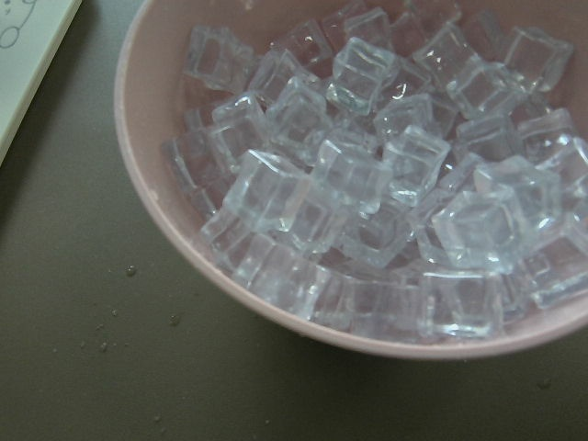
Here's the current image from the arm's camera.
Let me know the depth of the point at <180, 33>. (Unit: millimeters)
Roughly 181 millimeters from the viewpoint.

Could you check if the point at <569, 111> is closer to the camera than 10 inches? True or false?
true

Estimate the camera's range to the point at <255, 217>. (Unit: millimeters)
The depth is 152 millimeters.

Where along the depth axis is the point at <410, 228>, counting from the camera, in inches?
7.0 inches from the camera.

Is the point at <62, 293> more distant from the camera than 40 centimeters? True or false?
false

